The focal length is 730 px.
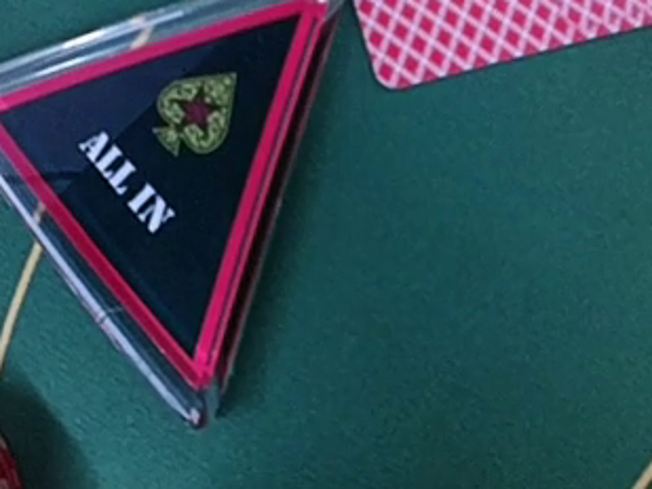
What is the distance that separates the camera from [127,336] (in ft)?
0.336

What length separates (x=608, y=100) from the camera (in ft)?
0.328

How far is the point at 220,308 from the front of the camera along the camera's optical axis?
0.332ft

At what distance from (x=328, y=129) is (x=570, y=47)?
0.038 m

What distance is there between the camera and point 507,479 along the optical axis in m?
0.097

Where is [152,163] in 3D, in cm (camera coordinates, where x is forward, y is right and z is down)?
(10.4, -2.5, -1.2)

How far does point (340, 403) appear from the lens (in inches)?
4.00

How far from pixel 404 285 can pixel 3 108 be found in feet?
0.225

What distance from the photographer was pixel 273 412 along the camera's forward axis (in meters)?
0.103

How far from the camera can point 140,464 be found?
0.346 ft

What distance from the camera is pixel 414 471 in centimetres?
9.9

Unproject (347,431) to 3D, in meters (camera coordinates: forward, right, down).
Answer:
(0.101, 0.003, 0.026)

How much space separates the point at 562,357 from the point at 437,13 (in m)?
0.054

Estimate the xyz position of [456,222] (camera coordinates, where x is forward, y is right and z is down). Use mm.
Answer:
(102, 18, -3)

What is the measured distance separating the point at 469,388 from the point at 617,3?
0.062 meters

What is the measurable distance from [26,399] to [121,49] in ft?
0.189

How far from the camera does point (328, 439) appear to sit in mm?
101

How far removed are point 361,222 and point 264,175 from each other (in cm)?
1.5
